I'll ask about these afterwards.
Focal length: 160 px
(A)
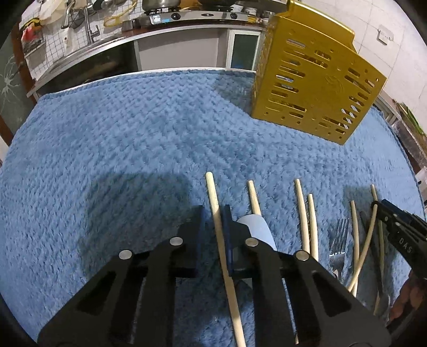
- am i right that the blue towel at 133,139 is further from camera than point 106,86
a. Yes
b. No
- b
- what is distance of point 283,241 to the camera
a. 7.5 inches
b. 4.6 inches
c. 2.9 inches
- b
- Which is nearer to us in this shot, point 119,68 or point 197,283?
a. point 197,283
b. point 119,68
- a
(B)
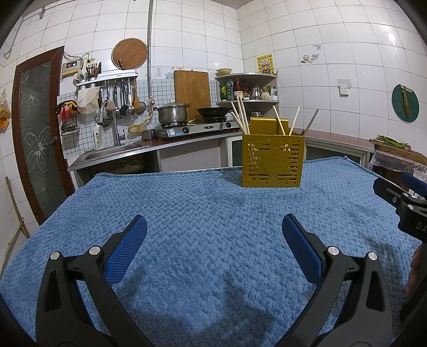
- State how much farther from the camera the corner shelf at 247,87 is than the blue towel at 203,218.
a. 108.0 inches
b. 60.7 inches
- b
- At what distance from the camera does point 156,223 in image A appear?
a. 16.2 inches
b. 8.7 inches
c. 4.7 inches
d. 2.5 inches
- c
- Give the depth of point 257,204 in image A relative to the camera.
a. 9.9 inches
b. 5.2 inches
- b
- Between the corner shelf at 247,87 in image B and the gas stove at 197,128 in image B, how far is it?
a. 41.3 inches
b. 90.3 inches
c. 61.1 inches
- a
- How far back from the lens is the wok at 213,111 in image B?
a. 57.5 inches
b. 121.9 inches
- a
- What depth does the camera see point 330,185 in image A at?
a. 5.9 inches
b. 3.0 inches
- a
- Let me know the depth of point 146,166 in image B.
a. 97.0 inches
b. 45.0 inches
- b
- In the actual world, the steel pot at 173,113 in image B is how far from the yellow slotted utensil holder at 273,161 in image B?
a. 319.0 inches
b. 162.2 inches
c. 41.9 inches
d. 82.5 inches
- c
